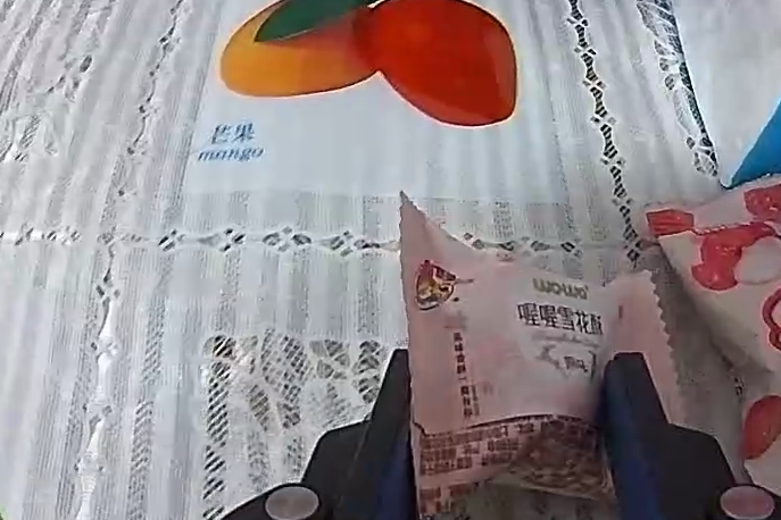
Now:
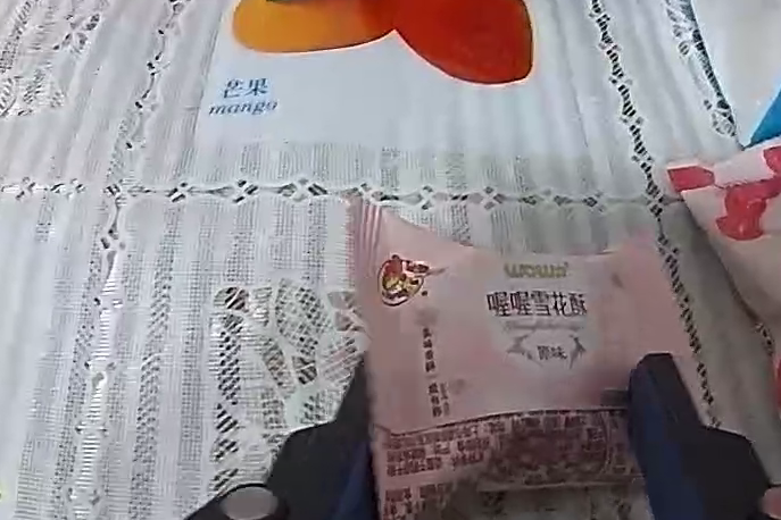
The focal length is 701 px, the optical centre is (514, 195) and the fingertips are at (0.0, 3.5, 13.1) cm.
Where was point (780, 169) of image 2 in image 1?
[759, 213]
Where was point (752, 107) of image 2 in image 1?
[734, 146]
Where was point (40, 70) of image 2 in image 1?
[35, 113]
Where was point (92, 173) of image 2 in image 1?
[86, 220]
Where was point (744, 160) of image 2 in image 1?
[723, 204]
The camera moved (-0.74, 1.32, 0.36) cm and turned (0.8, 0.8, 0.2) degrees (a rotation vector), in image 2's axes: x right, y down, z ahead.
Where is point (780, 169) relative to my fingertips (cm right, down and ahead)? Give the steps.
Same point in image 1: (759, 213)
Lens distortion: small
Without the rotation = (759, 213) rotated by (-0.8, -0.8, -0.2) degrees = (748, 222)
Disparity in y = 222 - 169 = 53 px
Pixels from centre = 222 - 195 = 27 px
Depth = (focal length * move down - pixels from centre * move ahead) / disparity = (701 * 1.32 - 27 * 0.36) / 53 = (925.32 - 9.72) / 53 = 915.6 / 53 = 17.3 cm
Right of the camera ≈ 6.9 cm
Down from the camera ≈ -0.7 cm
From the fingertips = (right, down, depth) - fingertips = (6.9, -0.7, 17.3) - (0.0, 3.5, 13.1) = (6.9, -4.2, 4.2) cm
Between the fingers? no
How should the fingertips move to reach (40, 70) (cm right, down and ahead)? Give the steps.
Same point in image 1: (35, 113)
Lens distortion: too large to triangulate
Estimated depth ≈ 15.1 cm
Right of the camera ≈ -12.4 cm
Down from the camera ≈ -3.3 cm
From the fingertips = (right, down, depth) - fingertips = (-12.4, -3.3, 15.1) - (0.0, 3.5, 13.1) = (-12.4, -6.8, 2.0) cm
Between the fingers? no
